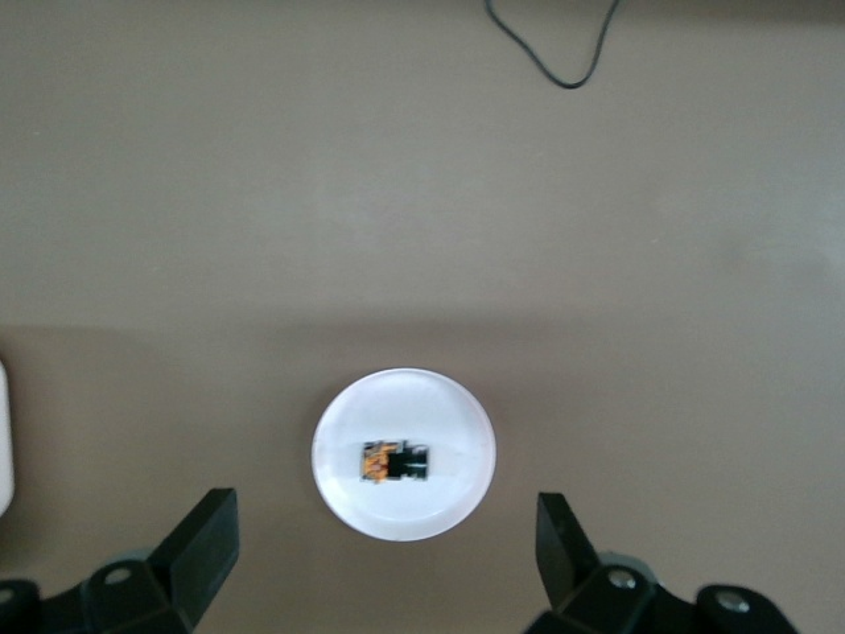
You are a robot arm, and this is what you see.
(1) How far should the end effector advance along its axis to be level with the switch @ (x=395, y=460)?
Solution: Close to 0.337 metres.
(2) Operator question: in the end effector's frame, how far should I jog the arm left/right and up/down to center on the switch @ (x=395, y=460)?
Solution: You'd move 0.016 metres left and 0.122 metres down.
